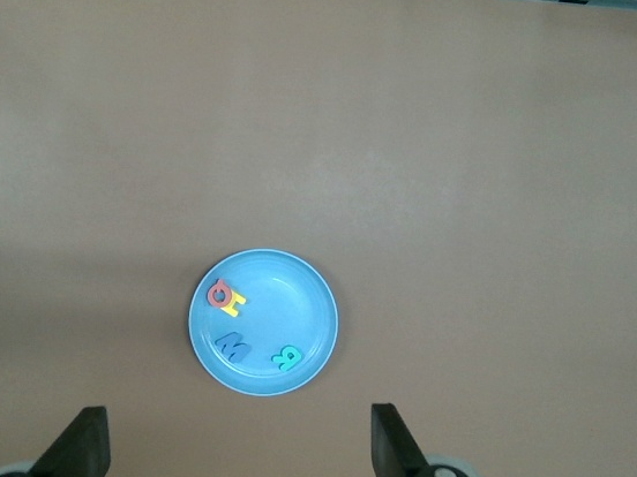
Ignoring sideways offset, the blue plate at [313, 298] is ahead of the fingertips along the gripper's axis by 43.9 cm.
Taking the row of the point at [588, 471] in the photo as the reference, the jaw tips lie above it.
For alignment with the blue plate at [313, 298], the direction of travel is right.
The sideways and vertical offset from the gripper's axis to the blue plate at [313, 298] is 7.3 cm right and 6.0 cm down.
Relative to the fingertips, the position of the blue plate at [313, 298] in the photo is higher.
